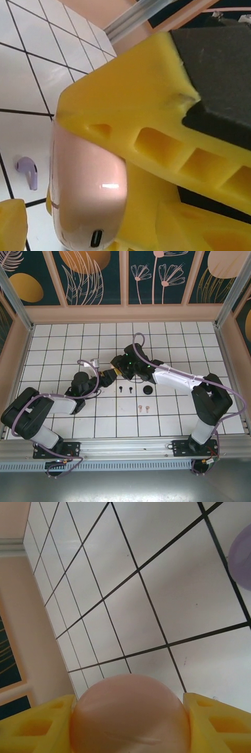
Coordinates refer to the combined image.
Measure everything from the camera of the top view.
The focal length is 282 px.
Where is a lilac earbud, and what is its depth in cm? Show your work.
Pixel: (28, 171)
Edge pixels: (20, 158), (37, 183)
Span in pixels = √((37 − 20)² + (183 − 158)²) = 30 px
Physical span ≈ 2.9 cm
Distance from the camera = focal length × physical span / span in pixels = 282 × 2.9 / 30 = 27.3 cm
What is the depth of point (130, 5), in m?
0.792
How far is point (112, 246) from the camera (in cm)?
11.4
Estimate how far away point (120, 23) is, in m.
0.821
